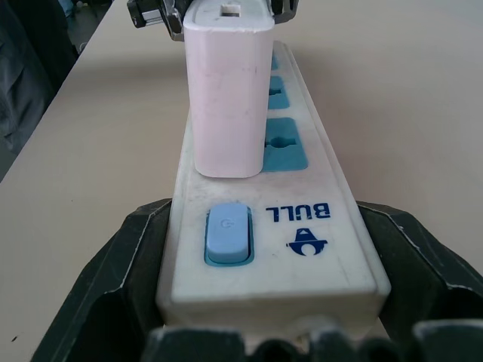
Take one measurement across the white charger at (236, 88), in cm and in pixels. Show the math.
Actual span ≈ 2.2 cm
Edge pixels: (189, 88), (269, 88)
Span in pixels = 269 - 189 = 80 px
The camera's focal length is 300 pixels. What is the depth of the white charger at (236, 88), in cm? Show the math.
Distance from the camera = focal length × actual span / span in pixels = 300 × 2.2 / 80 = 8.2 cm
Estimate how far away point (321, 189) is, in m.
0.09
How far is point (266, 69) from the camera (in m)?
0.08
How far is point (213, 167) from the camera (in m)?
0.09
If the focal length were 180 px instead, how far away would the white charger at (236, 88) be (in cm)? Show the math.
Distance from the camera = focal length × actual span / span in pixels = 180 × 2.2 / 80 = 5.0 cm
